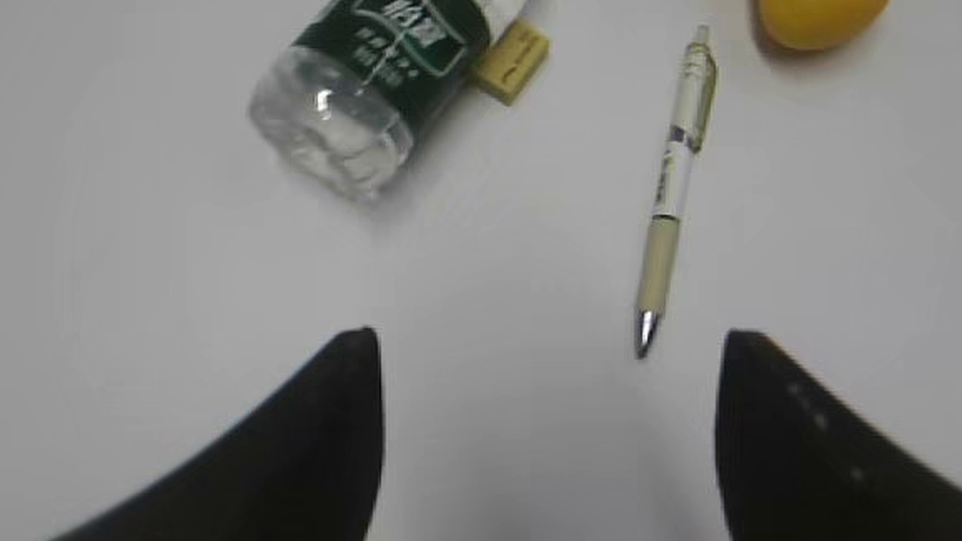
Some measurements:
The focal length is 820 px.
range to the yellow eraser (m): 0.34
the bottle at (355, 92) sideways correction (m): 0.06 left
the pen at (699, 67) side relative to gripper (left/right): right
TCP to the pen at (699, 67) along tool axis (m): 0.24
